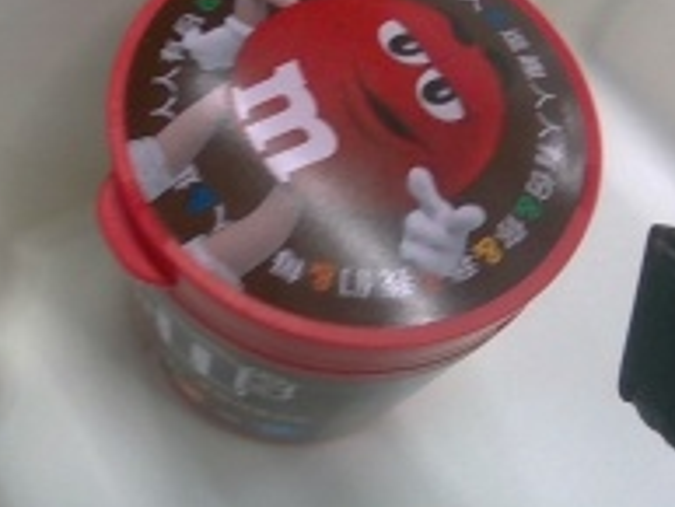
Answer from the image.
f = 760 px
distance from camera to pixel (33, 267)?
6.1 inches.
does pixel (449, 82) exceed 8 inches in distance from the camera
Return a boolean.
false
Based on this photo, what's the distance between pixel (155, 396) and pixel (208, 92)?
The distance is about 3.1 inches.
